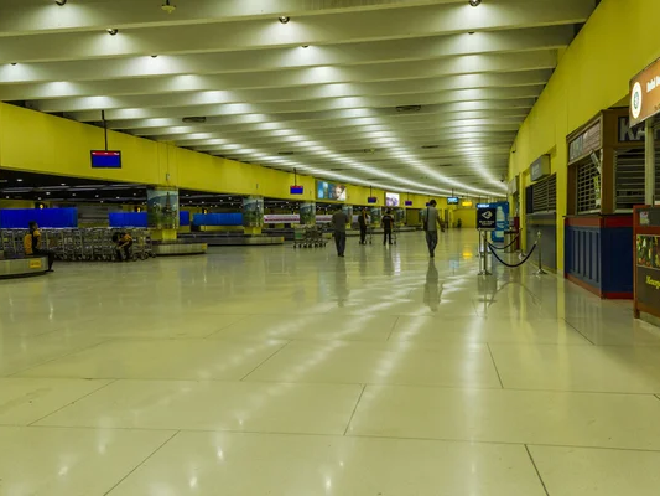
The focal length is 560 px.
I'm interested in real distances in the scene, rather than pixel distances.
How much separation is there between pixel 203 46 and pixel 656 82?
8410 mm

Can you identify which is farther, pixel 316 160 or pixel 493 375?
pixel 316 160

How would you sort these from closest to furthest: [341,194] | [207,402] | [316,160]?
1. [207,402]
2. [316,160]
3. [341,194]

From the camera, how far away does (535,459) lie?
2.92 m

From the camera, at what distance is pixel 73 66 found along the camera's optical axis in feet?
44.7

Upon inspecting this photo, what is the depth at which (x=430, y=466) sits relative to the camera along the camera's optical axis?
285cm

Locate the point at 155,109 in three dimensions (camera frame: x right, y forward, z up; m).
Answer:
(-5.73, 18.39, 4.53)

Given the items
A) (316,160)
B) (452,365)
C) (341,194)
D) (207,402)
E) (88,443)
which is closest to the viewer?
(88,443)

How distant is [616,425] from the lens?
3.37 m

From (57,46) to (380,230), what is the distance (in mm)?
50865

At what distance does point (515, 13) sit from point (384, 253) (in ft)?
43.3

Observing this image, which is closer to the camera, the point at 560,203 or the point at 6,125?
the point at 560,203

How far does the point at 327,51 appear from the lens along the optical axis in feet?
41.4

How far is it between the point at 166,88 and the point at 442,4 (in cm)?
795

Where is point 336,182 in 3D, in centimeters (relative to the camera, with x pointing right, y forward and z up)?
(51, 4654, 538)

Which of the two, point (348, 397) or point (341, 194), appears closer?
point (348, 397)

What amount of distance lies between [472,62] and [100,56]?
8.44 m

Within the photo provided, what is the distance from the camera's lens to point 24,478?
2.78 metres

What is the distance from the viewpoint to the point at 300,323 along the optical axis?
6.98m

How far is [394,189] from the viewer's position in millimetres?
59586

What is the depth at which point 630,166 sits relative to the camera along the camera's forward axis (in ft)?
29.7

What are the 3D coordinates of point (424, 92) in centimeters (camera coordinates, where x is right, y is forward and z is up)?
(268, 1601, 442)

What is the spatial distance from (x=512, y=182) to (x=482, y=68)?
557 inches
